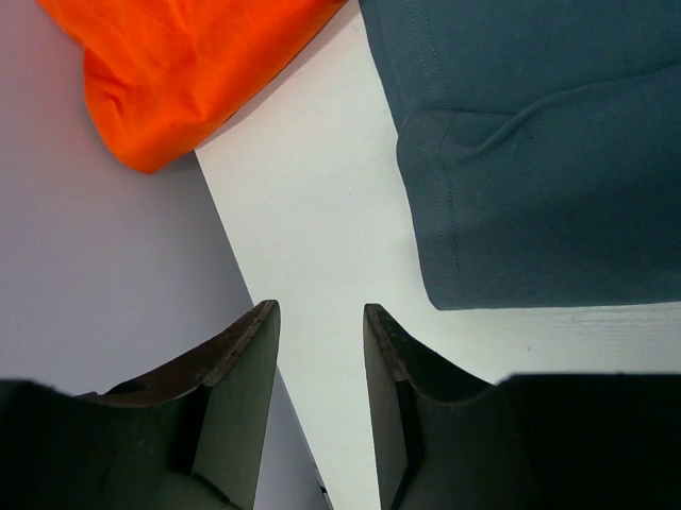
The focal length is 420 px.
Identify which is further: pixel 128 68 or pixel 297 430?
pixel 297 430

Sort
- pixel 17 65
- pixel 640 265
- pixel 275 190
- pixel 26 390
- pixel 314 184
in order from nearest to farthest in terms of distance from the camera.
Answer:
pixel 26 390 < pixel 640 265 < pixel 314 184 < pixel 275 190 < pixel 17 65

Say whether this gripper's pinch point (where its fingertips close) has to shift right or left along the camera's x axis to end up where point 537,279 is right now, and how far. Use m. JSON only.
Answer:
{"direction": "right", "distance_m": 0.089}

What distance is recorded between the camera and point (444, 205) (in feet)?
0.634

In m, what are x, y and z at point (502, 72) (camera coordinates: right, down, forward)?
(0.068, -0.077, 0.168)

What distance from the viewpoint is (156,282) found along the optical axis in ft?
1.194

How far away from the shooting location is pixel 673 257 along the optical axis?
0.458 ft

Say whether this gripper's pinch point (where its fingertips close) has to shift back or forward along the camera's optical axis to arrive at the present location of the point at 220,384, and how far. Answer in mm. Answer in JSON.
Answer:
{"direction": "back", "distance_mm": 71}

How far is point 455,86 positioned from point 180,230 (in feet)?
0.934

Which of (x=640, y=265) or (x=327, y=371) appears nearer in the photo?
(x=640, y=265)

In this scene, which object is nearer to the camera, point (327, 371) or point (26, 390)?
point (26, 390)

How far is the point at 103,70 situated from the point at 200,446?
1.146 feet

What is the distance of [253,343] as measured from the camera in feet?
0.348

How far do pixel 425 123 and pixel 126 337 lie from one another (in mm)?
294

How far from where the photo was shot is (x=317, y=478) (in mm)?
413

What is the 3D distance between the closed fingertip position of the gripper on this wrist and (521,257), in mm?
89

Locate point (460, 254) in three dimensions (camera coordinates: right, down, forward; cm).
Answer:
(5.7, -0.3, 19.2)

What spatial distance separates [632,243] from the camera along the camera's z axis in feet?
0.478

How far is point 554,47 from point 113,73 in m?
0.309

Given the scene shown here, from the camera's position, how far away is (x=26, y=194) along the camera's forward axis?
0.306 metres

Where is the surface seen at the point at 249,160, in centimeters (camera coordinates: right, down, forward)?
(-6.1, -7.2, 29.4)

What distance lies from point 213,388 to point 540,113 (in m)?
0.153

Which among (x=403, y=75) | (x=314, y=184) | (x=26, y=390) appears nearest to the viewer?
(x=26, y=390)

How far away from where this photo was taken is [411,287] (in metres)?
0.240

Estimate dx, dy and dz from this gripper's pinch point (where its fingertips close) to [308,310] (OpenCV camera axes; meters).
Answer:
(-0.016, 0.020, 0.162)

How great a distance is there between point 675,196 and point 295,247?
21.3 cm

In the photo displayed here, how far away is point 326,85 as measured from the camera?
0.755 feet
